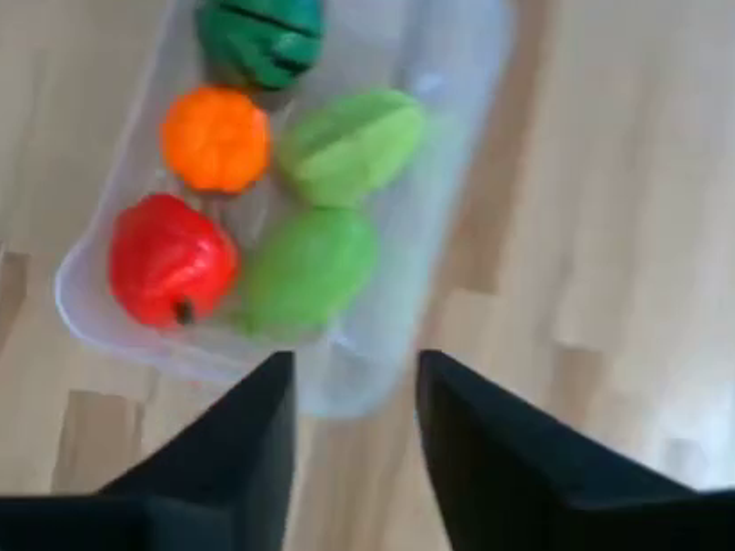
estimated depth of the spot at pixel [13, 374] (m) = 0.269
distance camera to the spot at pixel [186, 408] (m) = 0.293
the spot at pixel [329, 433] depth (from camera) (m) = 0.314
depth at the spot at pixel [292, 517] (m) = 0.311
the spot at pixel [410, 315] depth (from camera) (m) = 0.321
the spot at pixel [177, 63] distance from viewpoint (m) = 0.280
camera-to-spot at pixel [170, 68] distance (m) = 0.280
